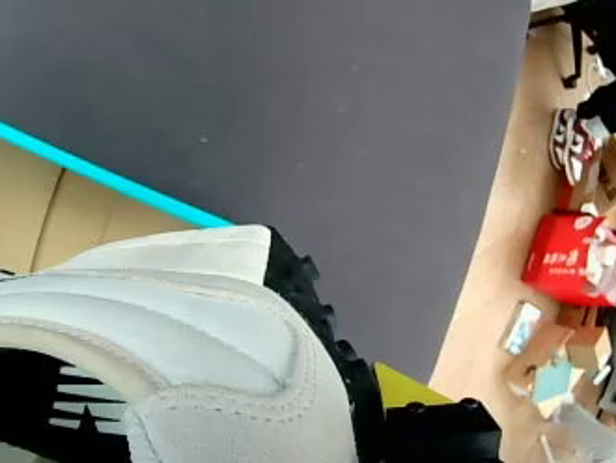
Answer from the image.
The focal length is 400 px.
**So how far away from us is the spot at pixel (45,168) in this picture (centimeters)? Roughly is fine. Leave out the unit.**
33

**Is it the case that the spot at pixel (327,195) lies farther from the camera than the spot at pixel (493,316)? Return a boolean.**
False

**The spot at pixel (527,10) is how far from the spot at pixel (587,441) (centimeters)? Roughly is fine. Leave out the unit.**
156

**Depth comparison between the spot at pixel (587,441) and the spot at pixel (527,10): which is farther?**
spot at pixel (587,441)

